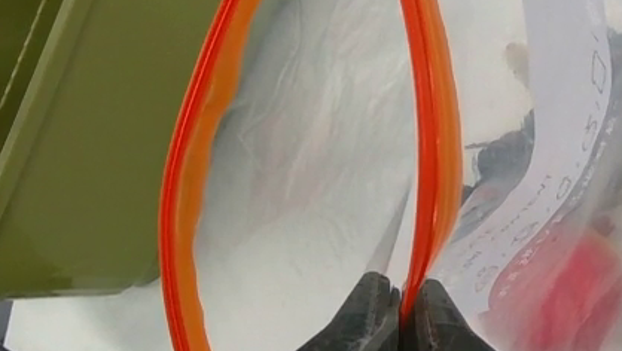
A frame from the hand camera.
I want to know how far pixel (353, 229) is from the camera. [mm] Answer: 430
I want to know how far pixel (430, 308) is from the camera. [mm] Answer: 117
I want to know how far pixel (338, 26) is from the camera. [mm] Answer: 453
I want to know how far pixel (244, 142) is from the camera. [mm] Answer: 494
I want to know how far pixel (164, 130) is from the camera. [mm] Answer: 481
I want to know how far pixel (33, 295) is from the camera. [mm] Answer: 482
